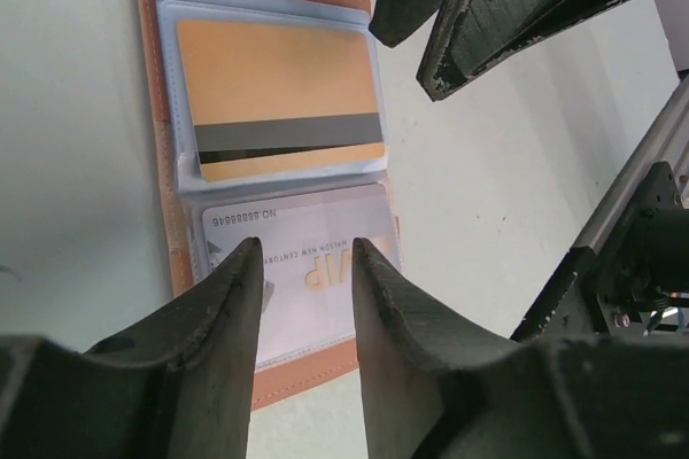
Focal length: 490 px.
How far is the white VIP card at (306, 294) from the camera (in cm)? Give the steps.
Actual span ~ 5.8 cm
Edges: (292, 196), (314, 350)
Span in the image = sqrt((314 - 292)**2 + (350 - 196)**2) = 156 px
Depth = focal length * actual span / span in the image = 490 * 5.8 / 156 = 18.2 cm
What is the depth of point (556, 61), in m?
0.35
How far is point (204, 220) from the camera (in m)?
0.16
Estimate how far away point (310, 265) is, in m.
0.19
